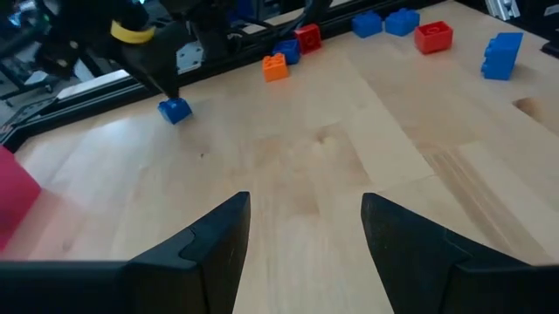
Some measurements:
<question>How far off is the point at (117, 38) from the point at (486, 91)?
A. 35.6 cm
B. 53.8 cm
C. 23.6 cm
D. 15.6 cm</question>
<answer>A.</answer>
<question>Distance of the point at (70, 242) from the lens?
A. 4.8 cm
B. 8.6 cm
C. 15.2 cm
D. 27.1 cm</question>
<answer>D.</answer>
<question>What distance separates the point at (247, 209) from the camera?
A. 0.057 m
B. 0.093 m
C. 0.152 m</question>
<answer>B.</answer>
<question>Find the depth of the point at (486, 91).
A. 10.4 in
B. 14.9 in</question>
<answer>A.</answer>
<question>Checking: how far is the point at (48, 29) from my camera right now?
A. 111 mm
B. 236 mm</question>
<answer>B.</answer>
